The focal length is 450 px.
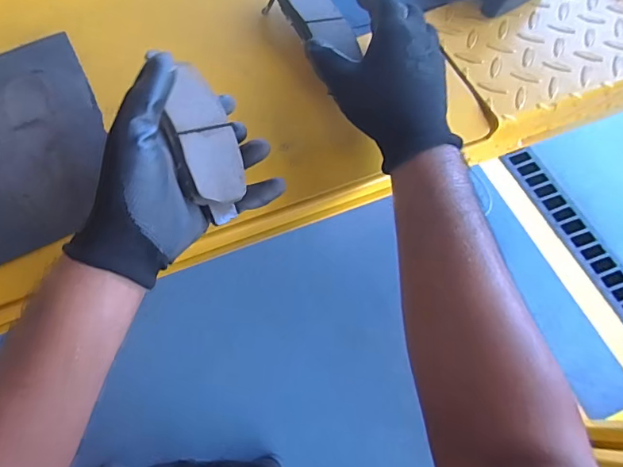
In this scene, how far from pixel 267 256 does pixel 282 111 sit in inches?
42.40

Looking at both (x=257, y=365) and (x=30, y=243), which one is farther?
(x=257, y=365)

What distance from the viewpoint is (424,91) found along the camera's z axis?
0.358 m

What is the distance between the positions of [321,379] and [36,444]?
1.182 m

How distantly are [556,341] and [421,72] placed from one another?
1491mm

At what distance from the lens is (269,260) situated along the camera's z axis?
1.473m

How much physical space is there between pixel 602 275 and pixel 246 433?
127.5cm

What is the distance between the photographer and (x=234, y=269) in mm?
1470

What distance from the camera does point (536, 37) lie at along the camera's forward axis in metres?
0.498

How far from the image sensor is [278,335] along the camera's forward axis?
144.2cm

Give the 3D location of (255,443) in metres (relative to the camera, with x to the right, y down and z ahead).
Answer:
(-0.178, 0.622, 1.383)

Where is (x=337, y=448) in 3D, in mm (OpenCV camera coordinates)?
(60, 599, 1349)

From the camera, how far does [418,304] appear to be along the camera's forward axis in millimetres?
361

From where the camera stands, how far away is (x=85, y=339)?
0.906ft

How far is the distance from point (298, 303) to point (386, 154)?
44.23 inches

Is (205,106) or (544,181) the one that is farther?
(544,181)

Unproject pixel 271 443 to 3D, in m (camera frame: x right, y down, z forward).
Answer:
(-0.131, 0.617, 1.382)

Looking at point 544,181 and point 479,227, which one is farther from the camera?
point 544,181

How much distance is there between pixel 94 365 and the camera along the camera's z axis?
0.288m

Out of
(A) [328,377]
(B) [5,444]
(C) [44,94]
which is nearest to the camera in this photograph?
(B) [5,444]

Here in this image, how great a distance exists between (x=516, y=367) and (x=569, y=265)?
157.6 centimetres

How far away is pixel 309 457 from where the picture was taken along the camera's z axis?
4.475 ft

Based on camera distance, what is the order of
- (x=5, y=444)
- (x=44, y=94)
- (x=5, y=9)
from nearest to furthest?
1. (x=5, y=444)
2. (x=44, y=94)
3. (x=5, y=9)
